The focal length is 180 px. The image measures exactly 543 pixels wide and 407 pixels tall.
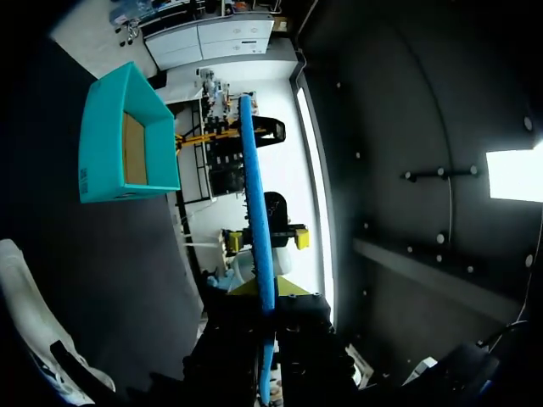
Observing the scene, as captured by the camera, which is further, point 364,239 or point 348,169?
point 348,169

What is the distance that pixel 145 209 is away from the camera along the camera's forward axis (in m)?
0.526

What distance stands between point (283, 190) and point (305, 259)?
141.9 centimetres

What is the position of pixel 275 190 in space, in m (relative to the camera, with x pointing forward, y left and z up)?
(3.163, -0.093, 0.312)

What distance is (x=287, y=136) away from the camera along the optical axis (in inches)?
125.04

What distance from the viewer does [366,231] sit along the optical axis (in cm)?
306.7

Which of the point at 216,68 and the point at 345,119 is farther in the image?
the point at 345,119

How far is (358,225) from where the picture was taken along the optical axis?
10.512 feet

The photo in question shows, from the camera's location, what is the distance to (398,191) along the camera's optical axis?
84.33 inches

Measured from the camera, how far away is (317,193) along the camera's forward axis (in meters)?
3.095

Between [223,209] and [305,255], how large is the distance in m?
1.762

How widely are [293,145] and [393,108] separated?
1.932 m

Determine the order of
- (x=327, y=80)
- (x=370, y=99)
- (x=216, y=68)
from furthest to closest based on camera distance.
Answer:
(x=327, y=80) > (x=216, y=68) > (x=370, y=99)

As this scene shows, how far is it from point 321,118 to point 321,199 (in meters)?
1.520

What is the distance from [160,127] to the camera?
1.787 feet

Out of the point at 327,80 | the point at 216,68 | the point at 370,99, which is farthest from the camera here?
the point at 327,80

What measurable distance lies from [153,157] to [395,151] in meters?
2.748

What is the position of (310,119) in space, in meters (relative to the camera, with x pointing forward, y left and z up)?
(2.818, -0.700, 1.540)

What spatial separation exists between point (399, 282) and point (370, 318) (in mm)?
1425

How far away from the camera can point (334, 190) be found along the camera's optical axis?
3076 mm

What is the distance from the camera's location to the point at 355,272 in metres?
3.287

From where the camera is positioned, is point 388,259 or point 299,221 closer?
point 388,259

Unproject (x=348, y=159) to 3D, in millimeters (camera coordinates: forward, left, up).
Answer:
(3072, -1473, 909)
